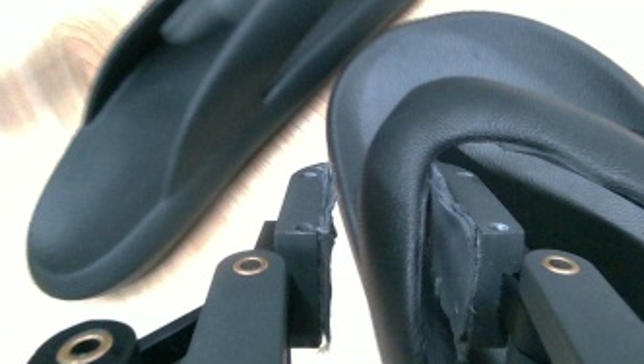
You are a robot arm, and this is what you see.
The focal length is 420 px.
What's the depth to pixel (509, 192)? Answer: About 105 mm.
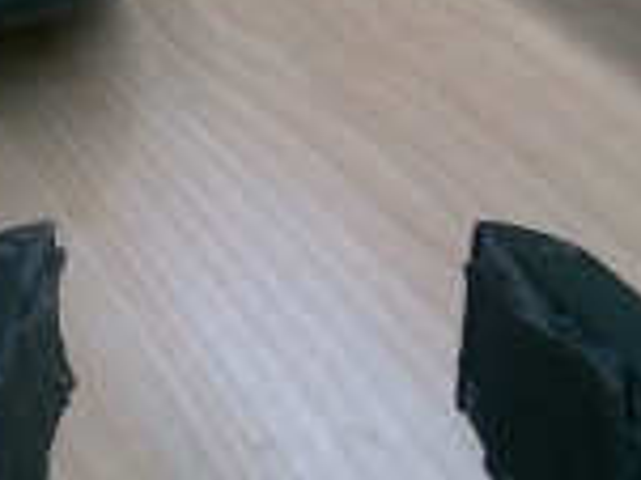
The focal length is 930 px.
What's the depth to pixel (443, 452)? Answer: About 194 mm.
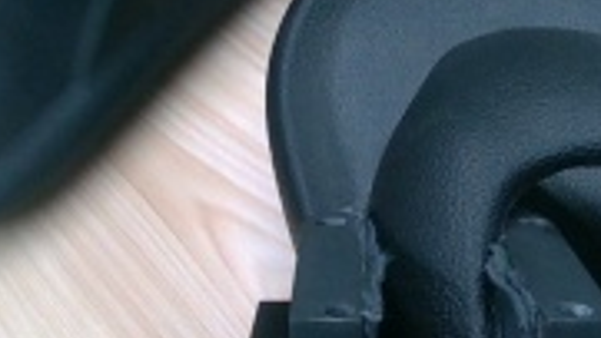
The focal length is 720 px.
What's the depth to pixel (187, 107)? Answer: About 260 mm.
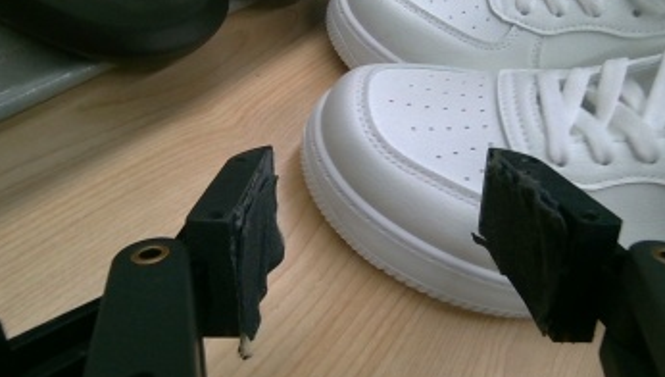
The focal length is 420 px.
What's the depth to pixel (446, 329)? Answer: About 189 mm.
